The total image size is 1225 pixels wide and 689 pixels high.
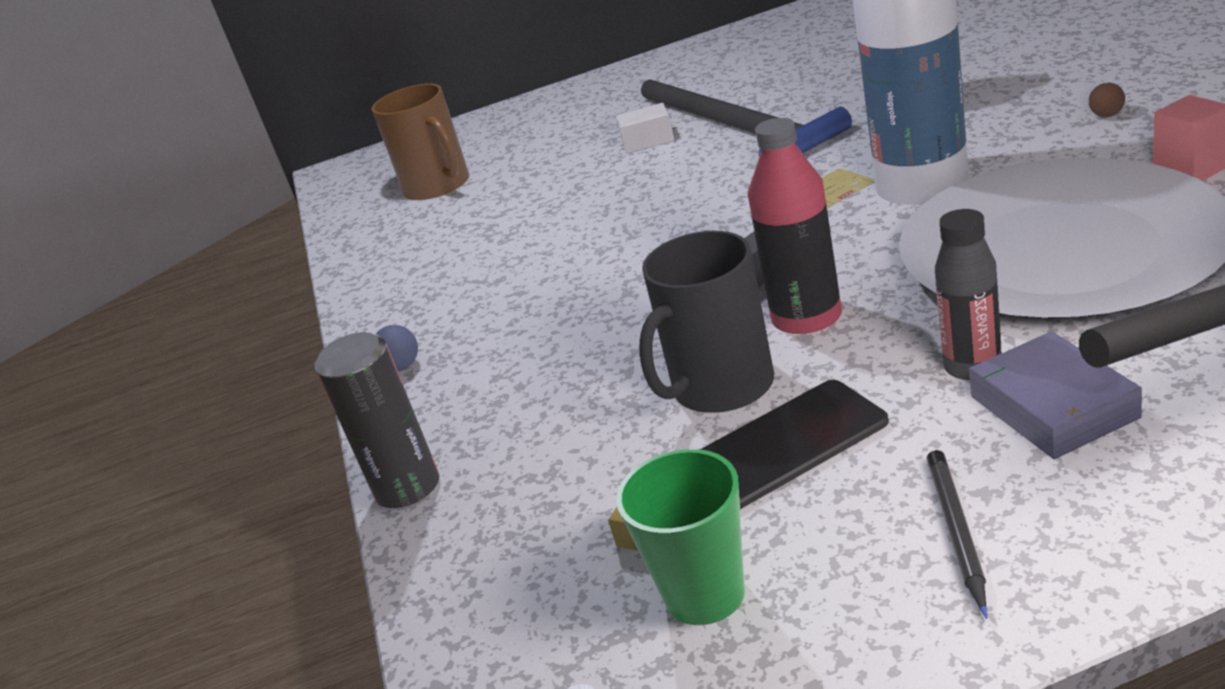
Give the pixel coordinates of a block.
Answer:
(1191,137)

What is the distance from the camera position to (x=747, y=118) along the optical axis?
1.28 metres

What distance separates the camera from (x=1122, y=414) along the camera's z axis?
75.4cm

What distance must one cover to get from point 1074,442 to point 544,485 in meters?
0.37

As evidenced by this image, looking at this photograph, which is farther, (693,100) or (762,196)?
(693,100)

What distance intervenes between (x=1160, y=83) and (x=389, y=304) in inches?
32.19

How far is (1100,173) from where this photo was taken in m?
1.01

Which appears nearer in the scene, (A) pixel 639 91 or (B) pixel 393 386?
(B) pixel 393 386

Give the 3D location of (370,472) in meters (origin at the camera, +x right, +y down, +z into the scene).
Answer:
(-0.180, 0.095, 0.848)

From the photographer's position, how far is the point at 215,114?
364.9 cm

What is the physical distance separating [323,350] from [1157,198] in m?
0.70

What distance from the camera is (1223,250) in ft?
2.85

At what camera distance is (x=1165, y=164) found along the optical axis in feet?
3.29

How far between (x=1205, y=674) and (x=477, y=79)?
4.279 ft

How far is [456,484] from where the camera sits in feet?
2.88

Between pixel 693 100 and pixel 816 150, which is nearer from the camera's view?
pixel 816 150

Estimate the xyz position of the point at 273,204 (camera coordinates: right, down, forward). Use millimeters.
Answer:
(-1152, -476, 3865)

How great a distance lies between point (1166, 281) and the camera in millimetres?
860
